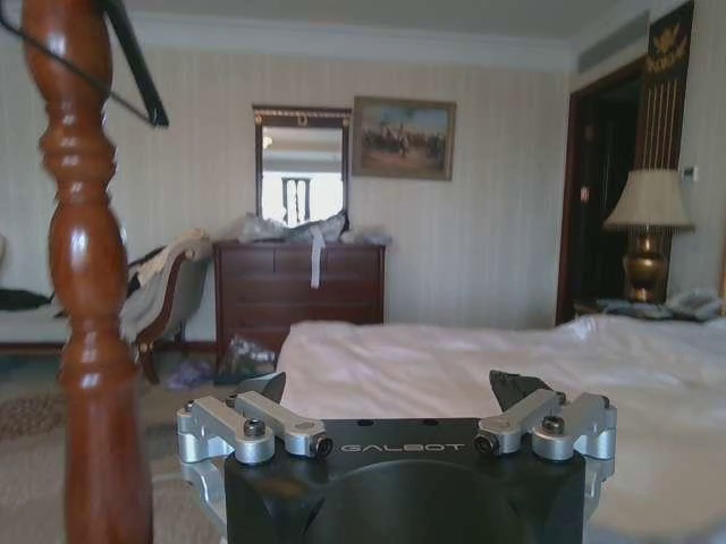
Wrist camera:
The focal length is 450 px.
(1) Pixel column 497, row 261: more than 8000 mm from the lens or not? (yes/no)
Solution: No.
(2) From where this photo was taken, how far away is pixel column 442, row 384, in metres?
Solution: 1.091
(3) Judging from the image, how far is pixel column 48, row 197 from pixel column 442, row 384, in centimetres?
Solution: 348.9
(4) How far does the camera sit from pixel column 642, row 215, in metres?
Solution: 2.356
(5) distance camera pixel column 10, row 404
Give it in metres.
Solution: 2.445
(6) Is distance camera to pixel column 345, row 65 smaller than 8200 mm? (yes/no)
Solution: Yes.
